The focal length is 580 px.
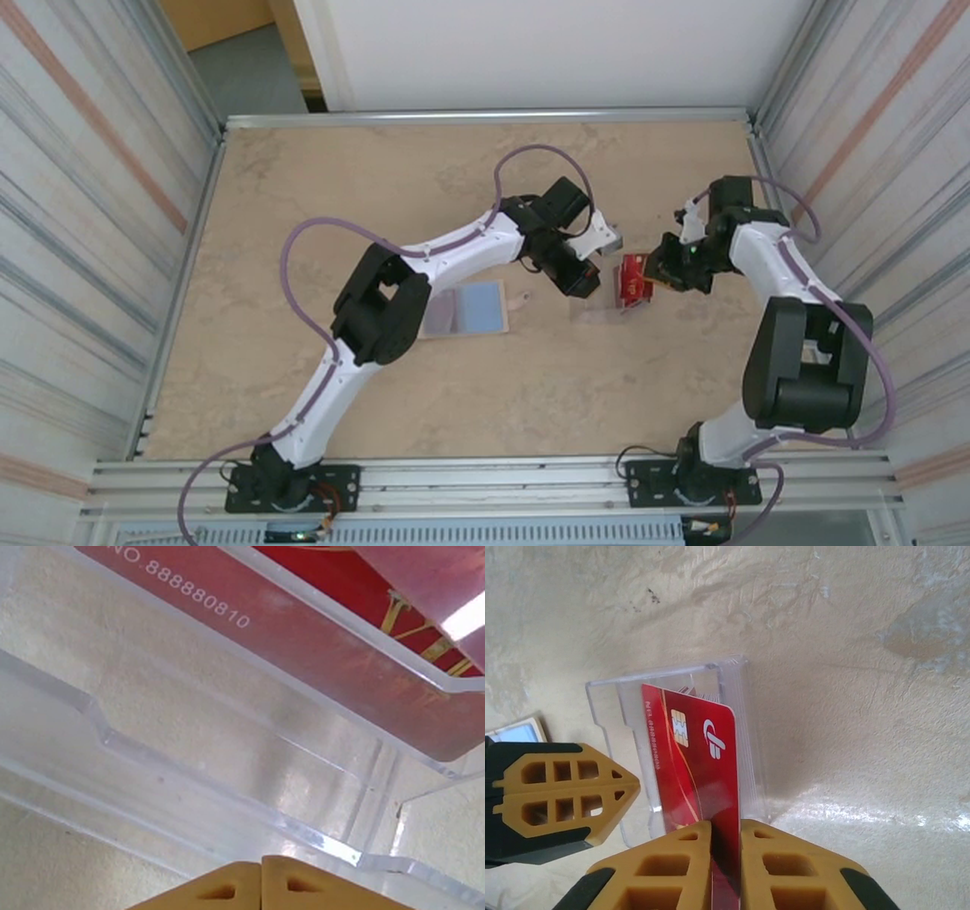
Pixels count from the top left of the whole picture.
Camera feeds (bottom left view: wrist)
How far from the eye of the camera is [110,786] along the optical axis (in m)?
0.13

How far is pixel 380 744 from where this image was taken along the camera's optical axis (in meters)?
0.15

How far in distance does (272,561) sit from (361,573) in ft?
0.05

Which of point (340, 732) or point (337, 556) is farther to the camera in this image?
point (340, 732)

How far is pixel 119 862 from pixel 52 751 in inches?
1.10

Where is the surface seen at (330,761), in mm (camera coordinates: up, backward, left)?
(-8, -147, -22)

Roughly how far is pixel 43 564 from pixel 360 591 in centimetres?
7.0

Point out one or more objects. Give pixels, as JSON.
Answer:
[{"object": "clear stepped plastic card holder", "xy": [9, 768]}, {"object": "glossy red card", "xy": [274, 612]}]

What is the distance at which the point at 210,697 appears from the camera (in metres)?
0.14

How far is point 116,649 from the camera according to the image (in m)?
0.13

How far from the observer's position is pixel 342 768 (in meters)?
0.15

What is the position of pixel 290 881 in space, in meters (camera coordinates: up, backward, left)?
(-0.022, -0.085, -0.007)

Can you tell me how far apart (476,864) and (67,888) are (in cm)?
11.1

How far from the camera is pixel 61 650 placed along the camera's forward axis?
0.12 m

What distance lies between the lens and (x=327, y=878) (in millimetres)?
85

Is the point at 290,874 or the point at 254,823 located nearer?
the point at 290,874

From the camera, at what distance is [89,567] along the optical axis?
4.92 inches

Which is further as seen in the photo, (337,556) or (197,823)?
(197,823)
